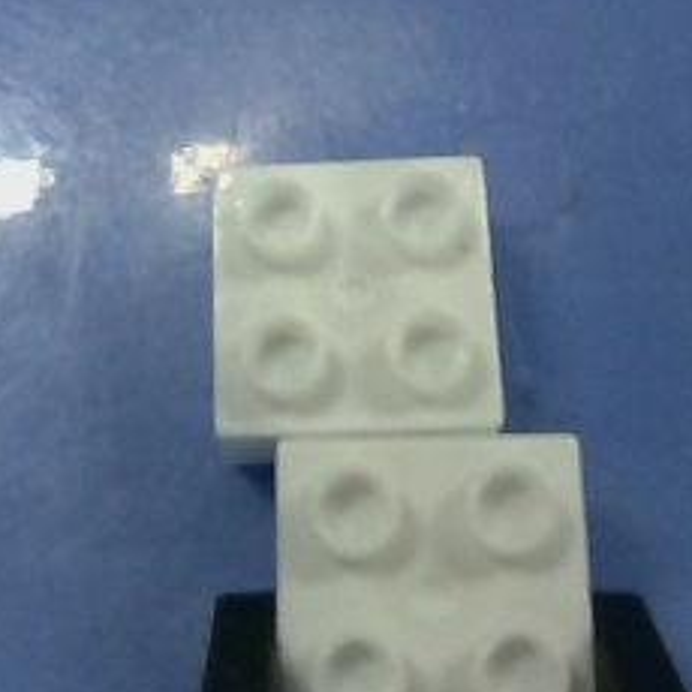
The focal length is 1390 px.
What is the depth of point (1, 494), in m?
0.169
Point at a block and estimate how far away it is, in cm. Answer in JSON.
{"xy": [434, 606], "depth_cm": 14.2}
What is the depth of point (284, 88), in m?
0.188
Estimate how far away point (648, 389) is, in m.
0.173
